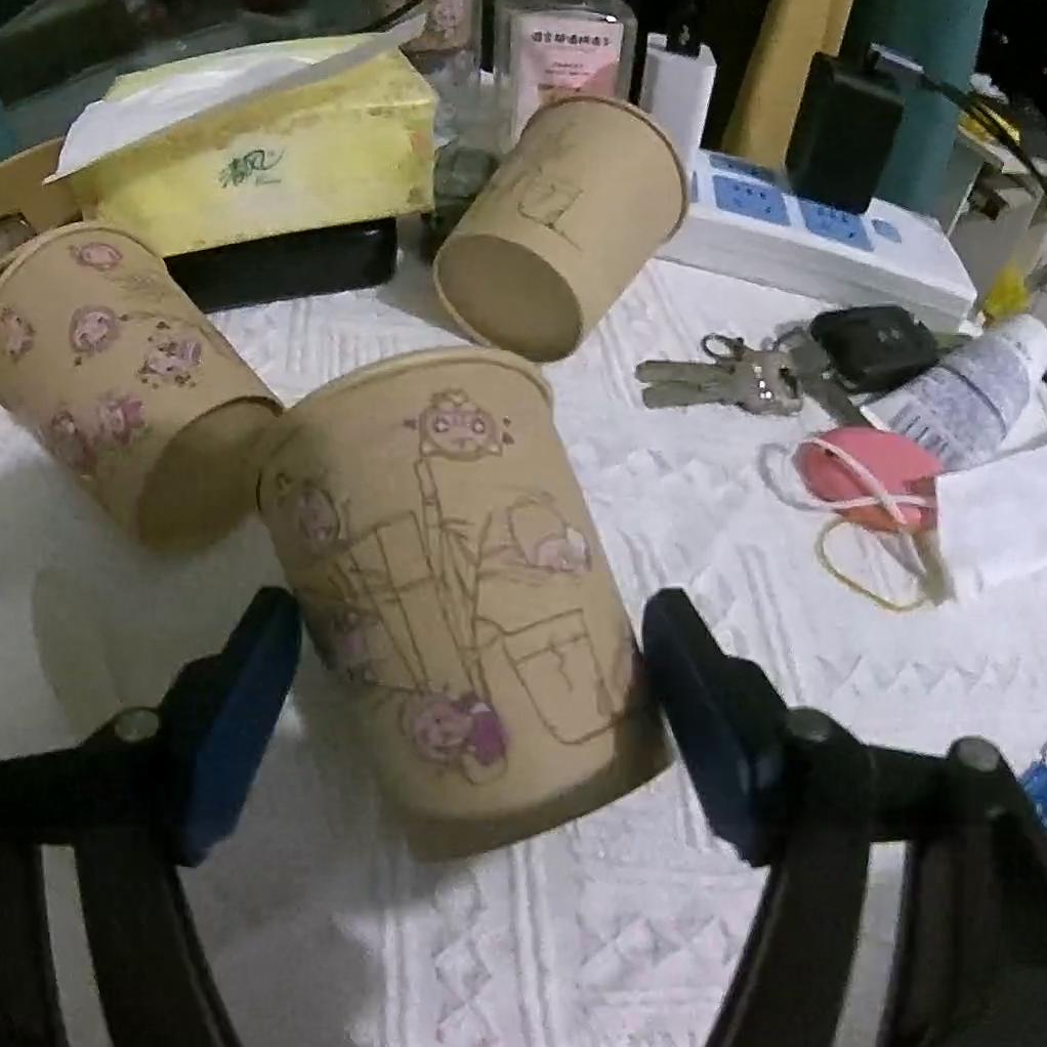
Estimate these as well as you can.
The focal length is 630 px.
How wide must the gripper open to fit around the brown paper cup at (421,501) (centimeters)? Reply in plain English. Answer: Looks like 5.3 centimetres.
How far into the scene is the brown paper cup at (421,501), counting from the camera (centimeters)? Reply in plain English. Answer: It's 9.9 centimetres away.
